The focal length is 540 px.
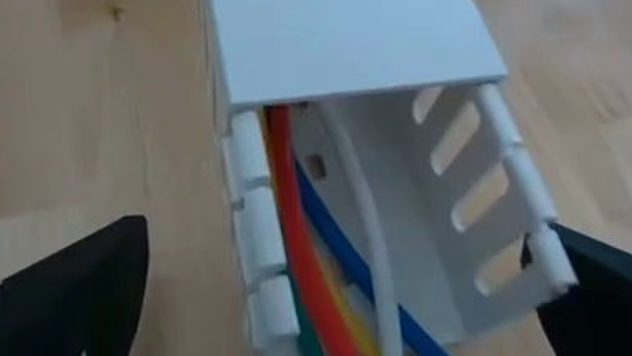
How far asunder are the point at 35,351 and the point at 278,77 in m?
0.051

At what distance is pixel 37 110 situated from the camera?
0.127m

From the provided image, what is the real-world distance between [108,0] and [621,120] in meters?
0.147

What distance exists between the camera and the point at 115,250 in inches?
3.54

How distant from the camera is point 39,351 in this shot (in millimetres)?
69

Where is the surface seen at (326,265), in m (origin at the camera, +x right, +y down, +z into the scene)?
(0.002, 0.019, 0.121)

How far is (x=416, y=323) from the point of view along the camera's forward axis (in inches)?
4.52

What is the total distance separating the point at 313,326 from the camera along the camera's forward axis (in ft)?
0.364

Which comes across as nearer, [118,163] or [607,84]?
[118,163]

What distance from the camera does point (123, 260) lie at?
0.093 meters

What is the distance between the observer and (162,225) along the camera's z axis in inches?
4.65

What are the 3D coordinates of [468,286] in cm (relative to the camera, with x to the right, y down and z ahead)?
(3.1, 2.2, 11.4)

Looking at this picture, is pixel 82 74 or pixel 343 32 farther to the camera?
pixel 82 74

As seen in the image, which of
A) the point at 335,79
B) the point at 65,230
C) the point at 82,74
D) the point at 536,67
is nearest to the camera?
the point at 335,79

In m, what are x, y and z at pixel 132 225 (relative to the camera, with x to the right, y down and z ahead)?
(-0.035, 0.009, 0.102)

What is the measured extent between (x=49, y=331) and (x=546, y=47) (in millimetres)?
153

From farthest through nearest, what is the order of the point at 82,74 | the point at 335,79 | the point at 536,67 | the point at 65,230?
the point at 536,67 > the point at 82,74 > the point at 65,230 > the point at 335,79

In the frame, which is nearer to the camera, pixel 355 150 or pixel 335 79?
pixel 335 79

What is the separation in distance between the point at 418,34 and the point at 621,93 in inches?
3.78

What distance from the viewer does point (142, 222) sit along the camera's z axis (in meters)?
0.105

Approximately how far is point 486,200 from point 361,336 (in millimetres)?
46

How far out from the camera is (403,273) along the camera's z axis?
121mm
